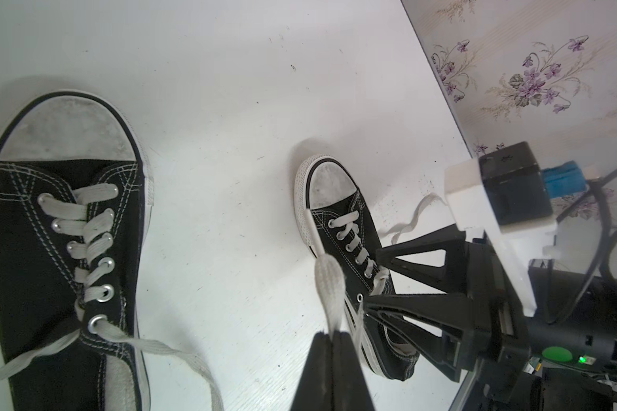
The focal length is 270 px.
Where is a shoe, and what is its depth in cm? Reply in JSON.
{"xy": [336, 225], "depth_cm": 28.0}
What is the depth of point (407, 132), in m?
0.437
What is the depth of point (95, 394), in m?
0.176
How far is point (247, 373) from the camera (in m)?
0.248
